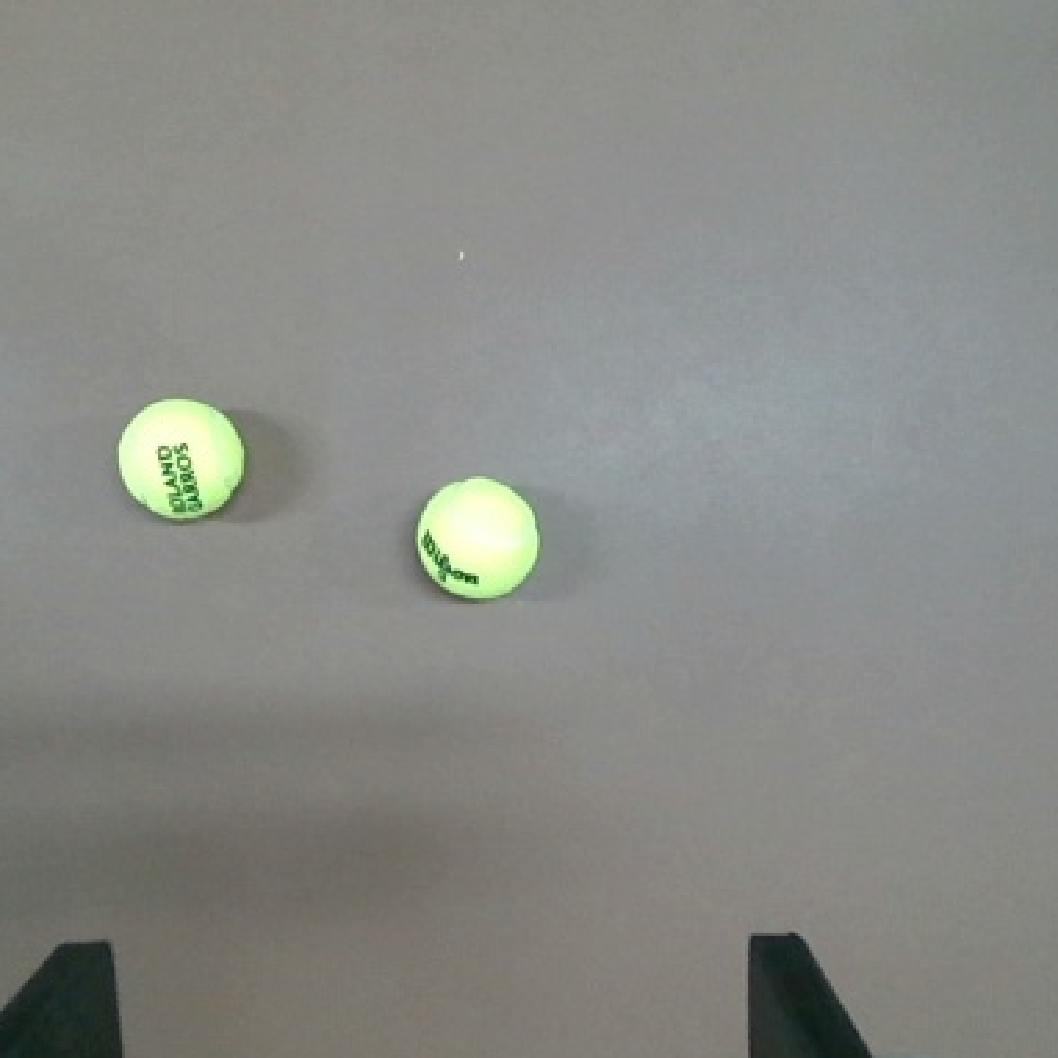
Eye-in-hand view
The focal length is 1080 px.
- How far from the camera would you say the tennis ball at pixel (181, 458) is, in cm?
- 58.1 cm
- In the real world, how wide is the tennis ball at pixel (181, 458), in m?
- 0.065 m
